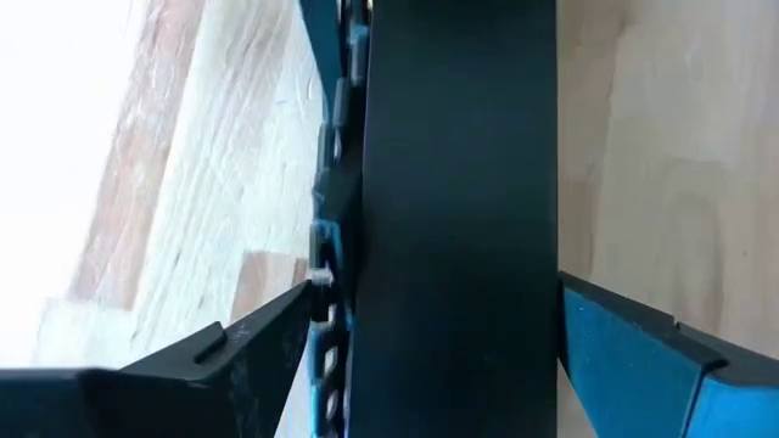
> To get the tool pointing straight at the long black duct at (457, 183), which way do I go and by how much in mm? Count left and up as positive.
(-6, 30)
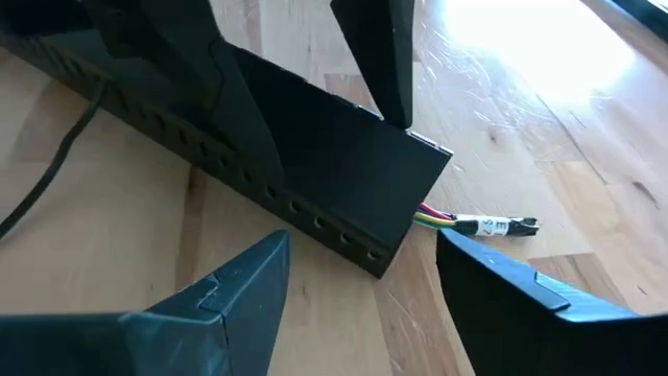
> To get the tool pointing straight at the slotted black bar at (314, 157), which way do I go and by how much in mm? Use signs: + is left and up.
(19, 18)
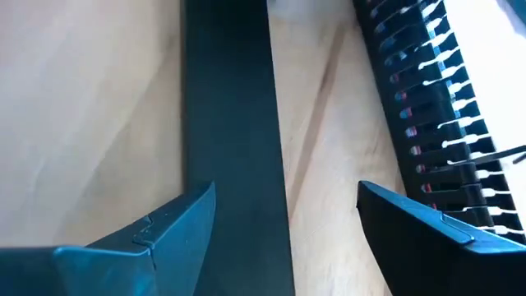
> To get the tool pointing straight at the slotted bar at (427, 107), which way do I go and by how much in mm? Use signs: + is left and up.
(-108, 17)
